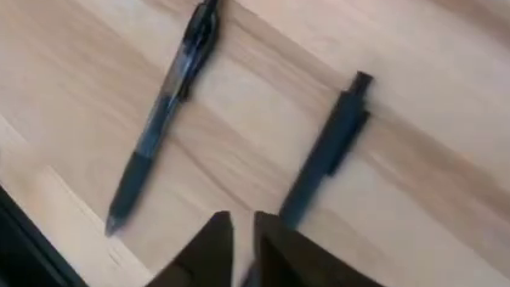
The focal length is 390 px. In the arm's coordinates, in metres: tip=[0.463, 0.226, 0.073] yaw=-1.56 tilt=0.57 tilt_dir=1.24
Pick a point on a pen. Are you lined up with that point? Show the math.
Pen: pixel (199, 37)
Going straight down, the gripper lands at: (305, 182)
Error right in the picture ≈ -0.049 m
Error up in the picture ≈ 0.060 m
Picture right, in the arm's axes = (cos(yaw), sin(yaw)) = (cos(-1.56), sin(-1.56)) = (0.011, -1.000)
Picture up, in the arm's axes = (-sin(yaw), cos(yaw)) = (1.000, 0.011)
Move = error right × picture right + error up × picture up = -0.049 × (0.011, -1.000) + 0.060 × (1.000, 0.011) = (0.059, 0.050) m
Goal = tip + move = (0.463, 0.226) + (0.059, 0.050) = (0.522, 0.276) m
Length of the move = √(0.059² + 0.050²) = 0.077 m
Lined up (within 0.02 m)? 0.077 ≥ 0.02, so no
